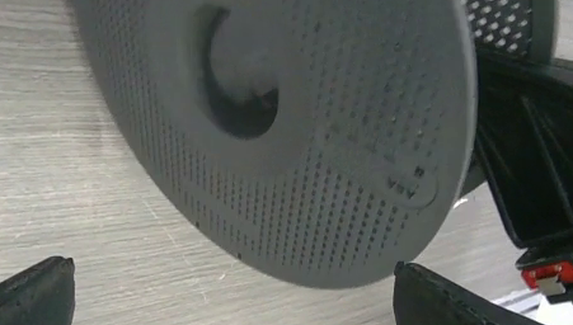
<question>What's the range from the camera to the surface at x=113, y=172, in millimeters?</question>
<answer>I'd estimate 319mm.</answer>
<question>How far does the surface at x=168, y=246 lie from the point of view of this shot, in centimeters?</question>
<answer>Estimated at 36.2cm.</answer>
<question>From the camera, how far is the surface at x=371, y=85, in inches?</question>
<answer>Close to 6.6in.</answer>
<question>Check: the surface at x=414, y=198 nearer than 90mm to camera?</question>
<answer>No.</answer>
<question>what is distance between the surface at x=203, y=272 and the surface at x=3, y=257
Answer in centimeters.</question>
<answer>Approximately 14.3cm.</answer>
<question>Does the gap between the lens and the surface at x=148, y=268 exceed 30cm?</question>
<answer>Yes.</answer>
